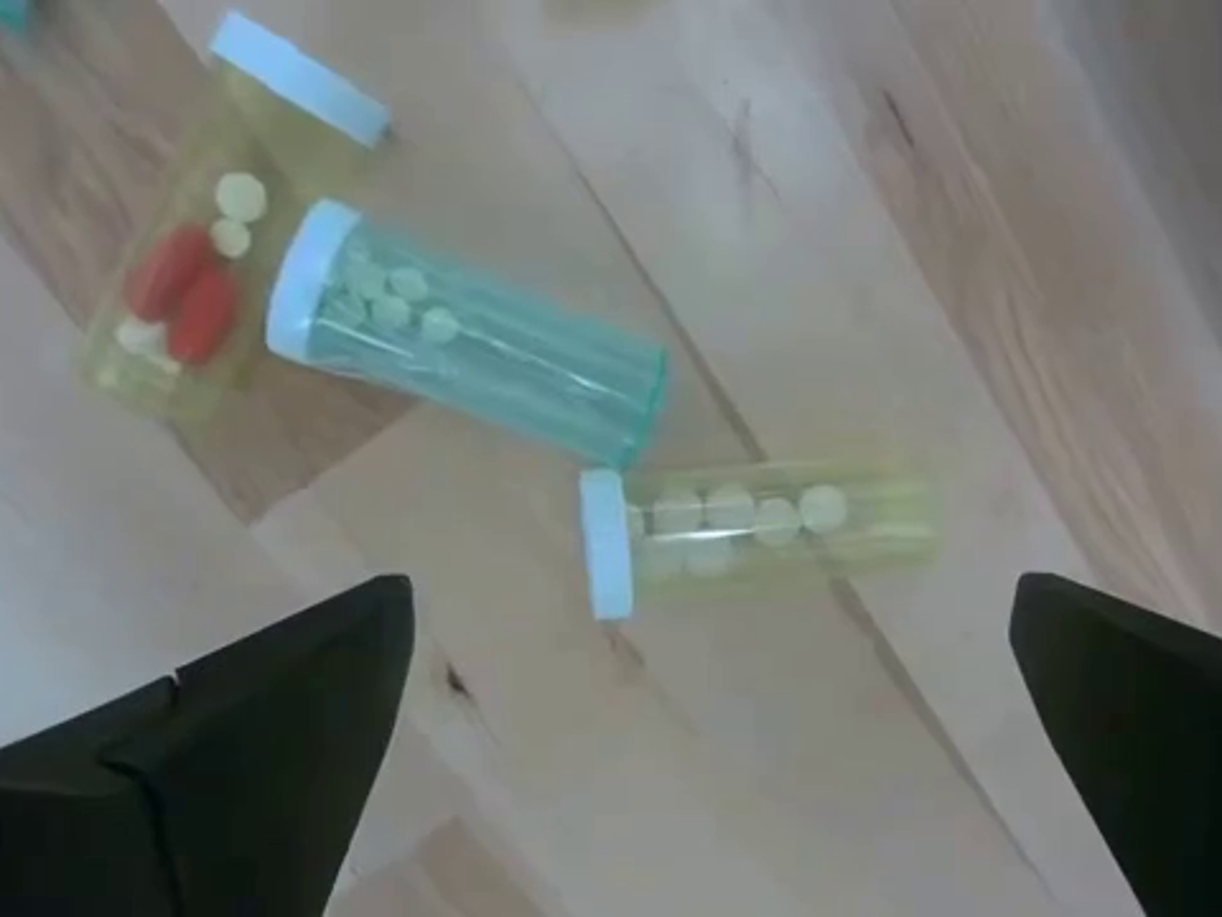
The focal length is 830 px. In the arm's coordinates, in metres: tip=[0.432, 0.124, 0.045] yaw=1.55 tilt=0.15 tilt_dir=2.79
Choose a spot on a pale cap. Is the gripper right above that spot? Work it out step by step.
Pale cap: pixel (609, 546)
Going straight down, the gripper lands at: (677, 497)
Error right in the image ≈ -0.013 m
Error up in the image ≈ -0.001 m
Image right, in the arm's axes = (cos(yaw), sin(yaw)) = (cos(1.55), sin(1.55)) = (0.021, 1.000)
Image up, in the arm's axes = (-sin(yaw), cos(yaw)) = (-1.000, 0.021)
Move = error right × image right + error up × image up = -0.013 × (0.021, 1.000) + (-0.001) × (-1.000, 0.021) = (0.001, -0.013) m
Target = tip + move = (0.432, 0.124) + (0.001, -0.013) = (0.433, 0.111) m
Distance to move = √(0.001² + (-0.013)²) = 0.013 m
Lined up (within 0.02 m)? 0.013 < 0.02, so yes
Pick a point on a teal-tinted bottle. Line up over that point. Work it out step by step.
Teal-tinted bottle: pixel (462, 334)
Going straight down, the gripper lands at: (677, 497)
Error right in the image ≈ -0.038 m
Error up in the image ≈ 0.033 m
Image right, in the arm's axes = (cos(yaw), sin(yaw)) = (cos(1.55), sin(1.55)) = (0.021, 1.000)
Image up, in the arm's axes = (-sin(yaw), cos(yaw)) = (-1.000, 0.021)
Move = error right × image right + error up × image up = -0.038 × (0.021, 1.000) + 0.033 × (-1.000, 0.021) = (-0.034, -0.037) m
Target = tip + move = (0.432, 0.124) + (-0.034, -0.037) = (0.398, 0.087) m
Distance to move = √((-0.034)² + (-0.037)²) = 0.050 m
Lined up before moving (within 0.02 m)? 0.050 ≥ 0.02, so no
